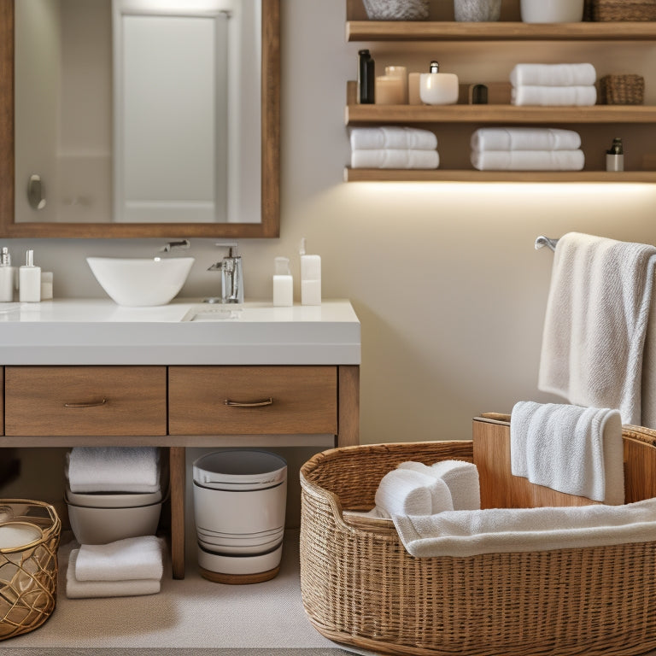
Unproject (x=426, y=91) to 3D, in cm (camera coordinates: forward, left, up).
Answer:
(249, -29, 70)

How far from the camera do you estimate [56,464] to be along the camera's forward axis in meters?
2.72

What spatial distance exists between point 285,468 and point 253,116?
1.09 meters

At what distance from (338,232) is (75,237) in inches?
32.6

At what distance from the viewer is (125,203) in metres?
2.63

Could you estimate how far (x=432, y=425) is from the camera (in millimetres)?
2768

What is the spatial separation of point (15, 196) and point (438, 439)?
61.2 inches

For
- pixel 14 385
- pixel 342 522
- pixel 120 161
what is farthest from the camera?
pixel 120 161

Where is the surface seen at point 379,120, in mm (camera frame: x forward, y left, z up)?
(2547, -156, 625)

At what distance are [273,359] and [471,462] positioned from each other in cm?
61

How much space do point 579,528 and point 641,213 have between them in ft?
4.37

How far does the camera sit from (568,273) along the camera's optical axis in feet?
8.06

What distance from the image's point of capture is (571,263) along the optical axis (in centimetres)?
245

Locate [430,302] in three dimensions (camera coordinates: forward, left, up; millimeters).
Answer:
(2729, -330, 82)

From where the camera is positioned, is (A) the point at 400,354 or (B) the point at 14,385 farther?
(A) the point at 400,354

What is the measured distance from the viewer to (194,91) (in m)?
2.61

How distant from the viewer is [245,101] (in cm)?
263

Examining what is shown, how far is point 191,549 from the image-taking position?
261cm

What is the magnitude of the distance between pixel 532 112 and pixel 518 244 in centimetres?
44

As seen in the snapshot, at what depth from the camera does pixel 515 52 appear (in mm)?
2643

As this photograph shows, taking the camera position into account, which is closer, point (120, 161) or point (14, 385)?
point (14, 385)

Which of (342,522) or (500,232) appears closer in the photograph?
(342,522)

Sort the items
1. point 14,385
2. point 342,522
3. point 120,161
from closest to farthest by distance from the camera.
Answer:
point 342,522 < point 14,385 < point 120,161
